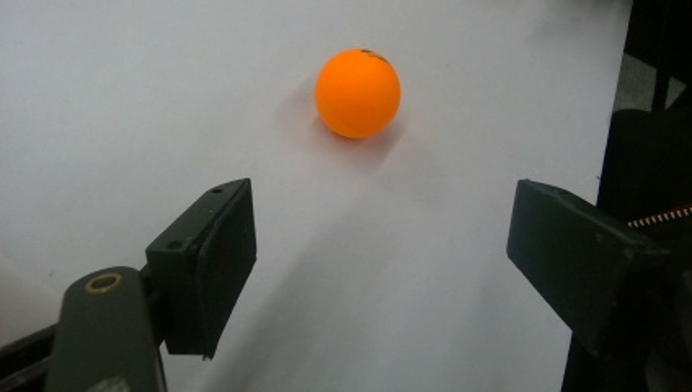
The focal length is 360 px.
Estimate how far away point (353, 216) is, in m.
0.159
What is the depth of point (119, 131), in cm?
16.1
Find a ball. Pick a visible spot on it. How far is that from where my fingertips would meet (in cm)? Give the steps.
Where the fingertips would meet: at (377, 202), depth ≈ 11.2 cm
Ball: at (359, 92), depth ≈ 15.0 cm
Ahead = object depth - fingertip depth = 15.0 - 11.2 = 3.8 cm
Right of the fingertips ≈ -0.4 cm
Down from the fingertips ≈ -4.6 cm
Straight-line distance = sqrt(ahead^2 + right^2 + down^2) = sqrt(3.8^2 + (-0.4)^2 + (-4.6)^2) = 6.0 cm
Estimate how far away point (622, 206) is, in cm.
19.2
